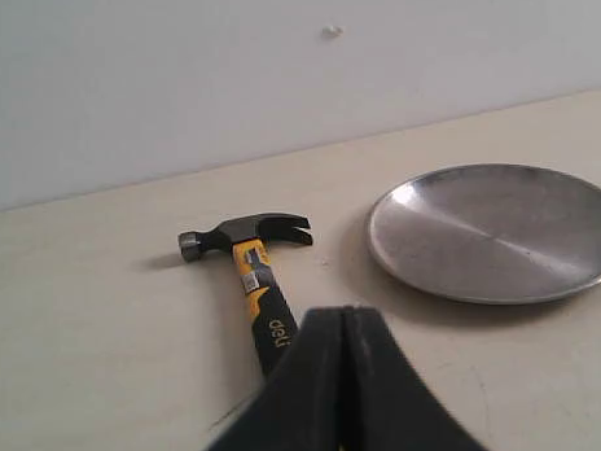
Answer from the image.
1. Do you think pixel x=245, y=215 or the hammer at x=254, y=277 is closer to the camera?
The hammer at x=254, y=277
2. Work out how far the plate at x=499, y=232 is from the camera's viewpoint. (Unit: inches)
20 inches
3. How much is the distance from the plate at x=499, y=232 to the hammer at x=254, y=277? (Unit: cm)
20 centimetres
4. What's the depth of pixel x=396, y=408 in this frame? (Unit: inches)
3 inches
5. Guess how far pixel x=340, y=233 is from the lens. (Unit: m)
0.54 metres
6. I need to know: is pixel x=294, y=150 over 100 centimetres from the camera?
No
